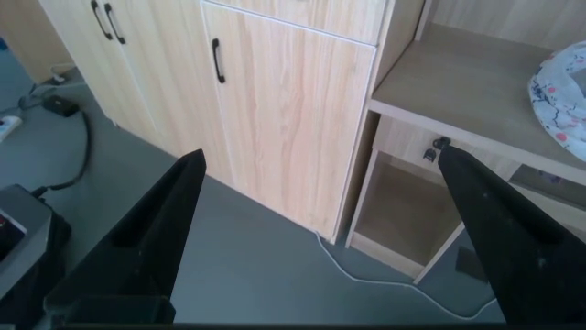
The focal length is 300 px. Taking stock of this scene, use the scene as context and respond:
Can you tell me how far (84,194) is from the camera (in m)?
1.227

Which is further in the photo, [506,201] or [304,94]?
[304,94]

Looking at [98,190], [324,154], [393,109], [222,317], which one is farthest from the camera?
[98,190]

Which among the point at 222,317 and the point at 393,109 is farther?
the point at 222,317

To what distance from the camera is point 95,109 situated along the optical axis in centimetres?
154.2

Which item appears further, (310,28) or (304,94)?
(304,94)

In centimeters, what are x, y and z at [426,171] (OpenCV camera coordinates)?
(49.0, -0.1, 111.2)

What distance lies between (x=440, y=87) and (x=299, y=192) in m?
0.491

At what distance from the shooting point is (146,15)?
0.784 meters

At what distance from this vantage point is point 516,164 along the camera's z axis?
0.555 metres

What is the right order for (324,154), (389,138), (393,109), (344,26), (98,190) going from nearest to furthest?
(344,26), (393,109), (389,138), (324,154), (98,190)

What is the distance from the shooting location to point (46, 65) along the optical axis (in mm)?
1628

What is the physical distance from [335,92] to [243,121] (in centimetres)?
32.3

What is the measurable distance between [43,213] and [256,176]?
2.306 ft

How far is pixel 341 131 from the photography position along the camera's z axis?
700mm

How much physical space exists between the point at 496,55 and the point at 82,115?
1.760 metres

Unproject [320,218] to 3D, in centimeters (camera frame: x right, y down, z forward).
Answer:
(8.5, 15.2, 98.4)

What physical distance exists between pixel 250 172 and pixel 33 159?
1.087 metres

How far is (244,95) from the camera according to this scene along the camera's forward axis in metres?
0.790

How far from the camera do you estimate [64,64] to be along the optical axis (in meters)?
1.677

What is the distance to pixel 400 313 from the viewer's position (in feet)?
3.139

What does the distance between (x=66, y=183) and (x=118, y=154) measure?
0.229 metres

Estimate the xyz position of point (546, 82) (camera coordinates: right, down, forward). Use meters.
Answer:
(0.465, -0.167, 0.553)
